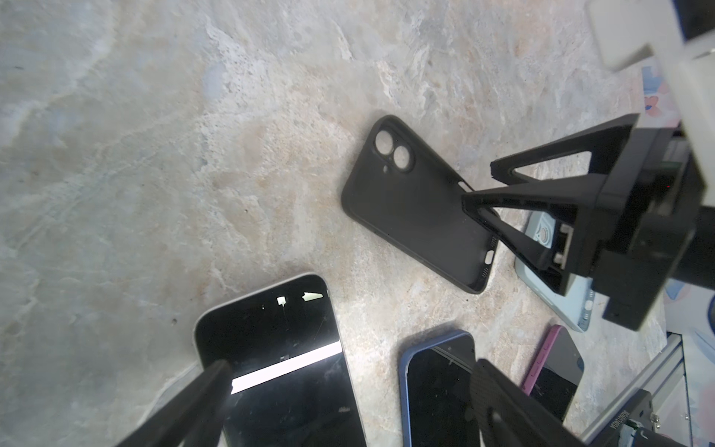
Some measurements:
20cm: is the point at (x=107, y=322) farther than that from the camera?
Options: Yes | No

No

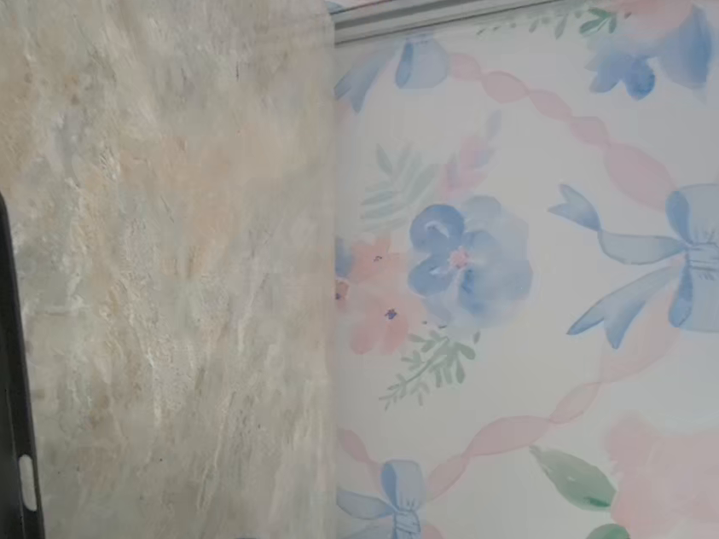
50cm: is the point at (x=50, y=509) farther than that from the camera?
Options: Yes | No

No

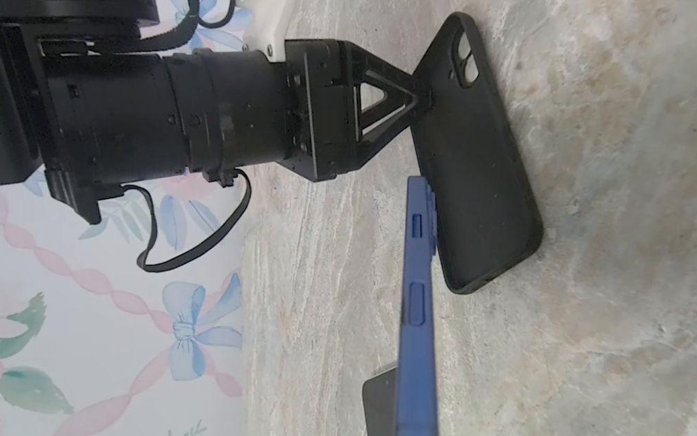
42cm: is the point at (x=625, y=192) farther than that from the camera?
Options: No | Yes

No

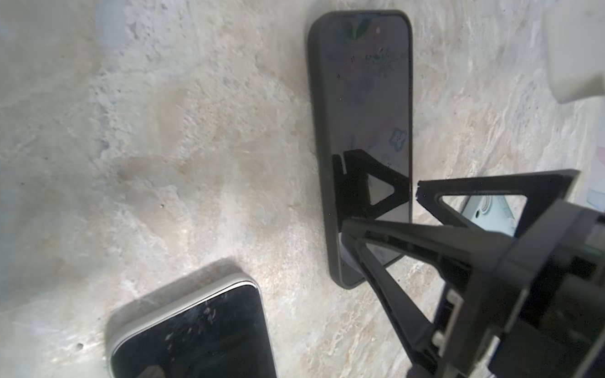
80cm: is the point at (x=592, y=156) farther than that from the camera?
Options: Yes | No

No

